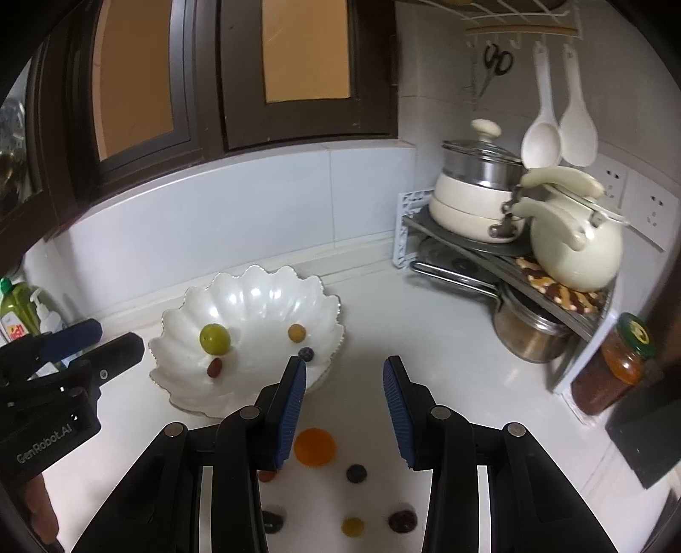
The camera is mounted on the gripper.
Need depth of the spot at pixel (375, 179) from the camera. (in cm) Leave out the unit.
47.2
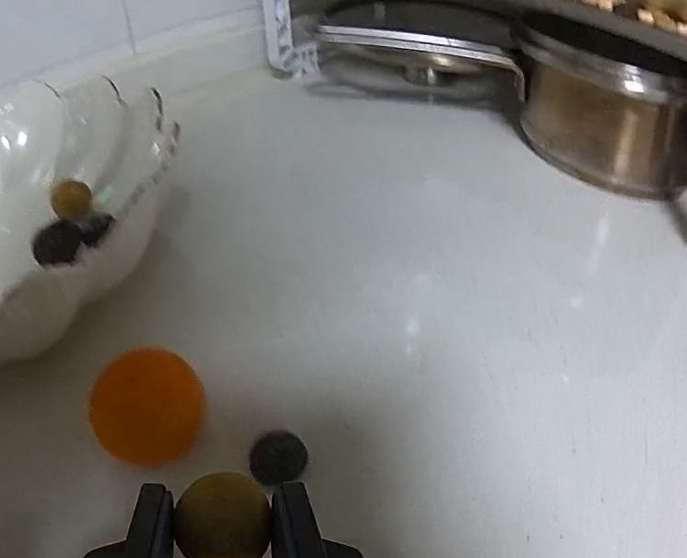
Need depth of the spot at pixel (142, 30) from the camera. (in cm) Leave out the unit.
45.8
